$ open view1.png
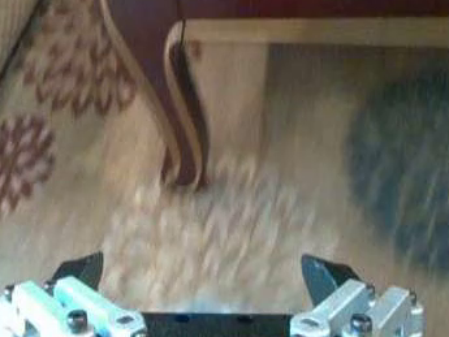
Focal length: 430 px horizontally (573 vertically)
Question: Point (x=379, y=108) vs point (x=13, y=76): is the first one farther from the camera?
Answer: No

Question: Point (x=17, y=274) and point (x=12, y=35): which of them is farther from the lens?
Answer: point (x=12, y=35)

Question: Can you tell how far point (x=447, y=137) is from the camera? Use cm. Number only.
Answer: 78.4

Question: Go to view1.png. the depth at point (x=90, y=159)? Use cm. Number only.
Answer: 84.1

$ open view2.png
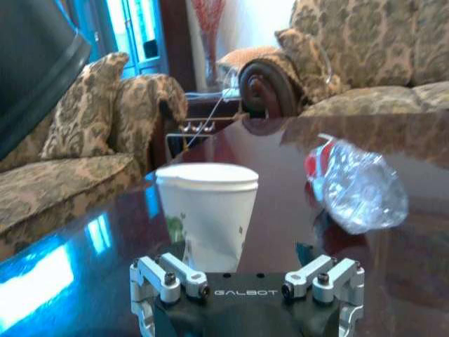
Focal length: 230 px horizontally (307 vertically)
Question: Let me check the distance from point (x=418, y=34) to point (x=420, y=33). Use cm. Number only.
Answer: 0.9

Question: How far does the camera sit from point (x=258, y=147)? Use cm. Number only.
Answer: 54.3

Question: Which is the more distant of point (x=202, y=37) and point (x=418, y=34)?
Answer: point (x=202, y=37)

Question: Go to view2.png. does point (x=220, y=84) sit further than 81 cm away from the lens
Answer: Yes

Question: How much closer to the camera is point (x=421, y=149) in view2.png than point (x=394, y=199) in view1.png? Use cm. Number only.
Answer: 32.9

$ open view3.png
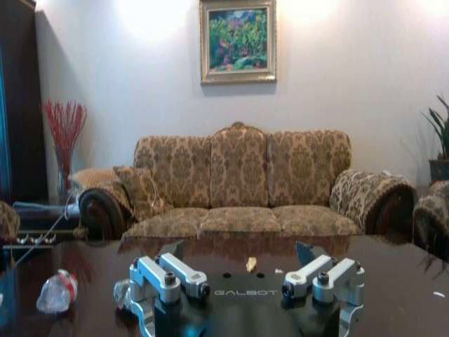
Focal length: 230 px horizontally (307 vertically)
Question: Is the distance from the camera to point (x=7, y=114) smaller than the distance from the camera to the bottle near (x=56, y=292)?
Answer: No

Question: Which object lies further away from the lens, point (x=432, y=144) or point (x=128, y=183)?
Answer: point (x=432, y=144)

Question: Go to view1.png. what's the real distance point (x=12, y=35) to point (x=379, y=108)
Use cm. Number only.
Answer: 81.7

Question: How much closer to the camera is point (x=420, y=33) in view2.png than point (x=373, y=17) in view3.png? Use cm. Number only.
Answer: 96.9

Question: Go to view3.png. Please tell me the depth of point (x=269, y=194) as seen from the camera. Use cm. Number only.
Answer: 203.0

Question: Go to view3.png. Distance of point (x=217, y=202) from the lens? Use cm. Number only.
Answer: 203.3

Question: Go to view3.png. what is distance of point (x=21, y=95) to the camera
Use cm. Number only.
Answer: 224.0

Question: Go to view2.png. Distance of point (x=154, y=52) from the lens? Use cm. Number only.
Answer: 232.3

